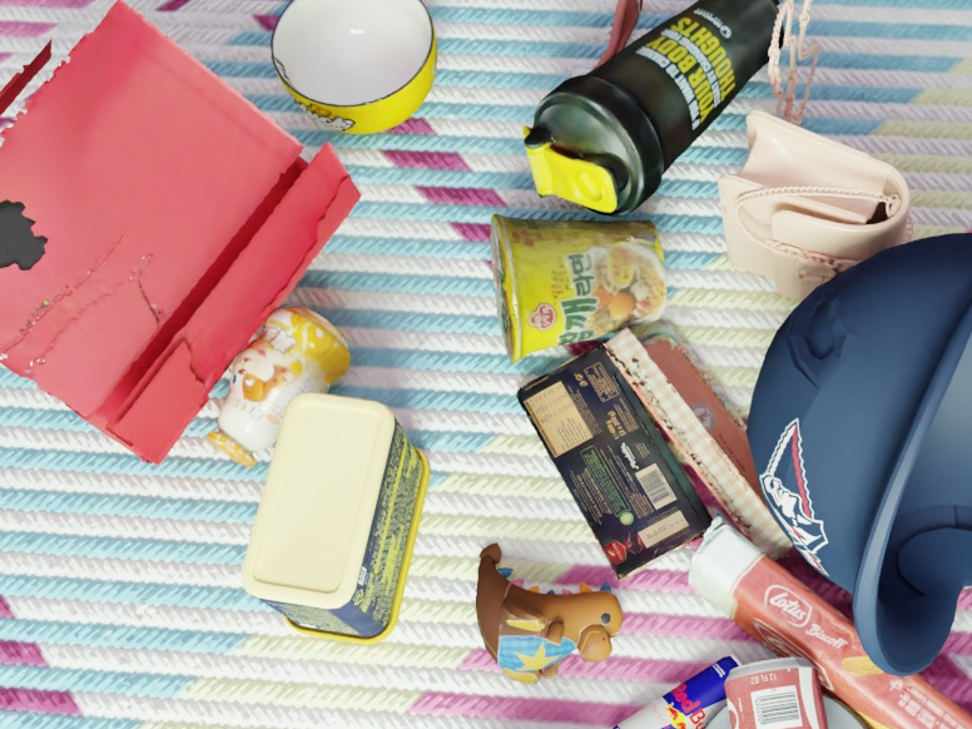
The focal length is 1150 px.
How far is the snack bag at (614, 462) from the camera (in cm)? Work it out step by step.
Endpoints: (564, 363), (670, 551)
Real size ~ 14.4 cm
Apparent size = sqrt((670 - 564)**2 + (551 - 363)**2) = 216 px
Distance = focal length * real size / apparent size = 1150 * 14.4 / 216 = 76.7 cm
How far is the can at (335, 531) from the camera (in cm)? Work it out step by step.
Endpoints: (364, 399), (310, 632)
Real size ~ 14.9 cm
Apparent size = sqrt((364 - 310)**2 + (632 - 399)**2) = 239 px
Distance = focal length * real size / apparent size = 1150 * 14.9 / 239 = 71.7 cm
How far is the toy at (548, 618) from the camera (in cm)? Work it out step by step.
Endpoints: (476, 613), (623, 613)
Real size ~ 9.4 cm
Apparent size = 623 - 476 = 147 px
Distance = focal length * real size / apparent size = 1150 * 9.4 / 147 = 73.5 cm
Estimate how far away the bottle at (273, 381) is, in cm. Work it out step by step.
Endpoints: (330, 321), (214, 447)
Real size ~ 11.5 cm
Apparent size = sqrt((330 - 214)**2 + (447 - 321)**2) = 171 px
Distance = focal length * real size / apparent size = 1150 * 11.5 / 171 = 77.3 cm
